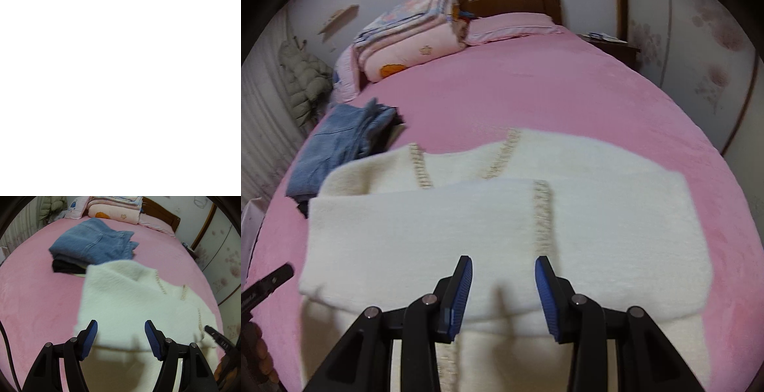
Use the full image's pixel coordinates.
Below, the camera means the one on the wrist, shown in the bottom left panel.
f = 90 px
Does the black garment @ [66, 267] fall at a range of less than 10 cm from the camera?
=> No.
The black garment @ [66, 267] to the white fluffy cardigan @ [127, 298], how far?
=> 20.2 cm.
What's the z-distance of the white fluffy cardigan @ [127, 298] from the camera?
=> 21.0 cm.
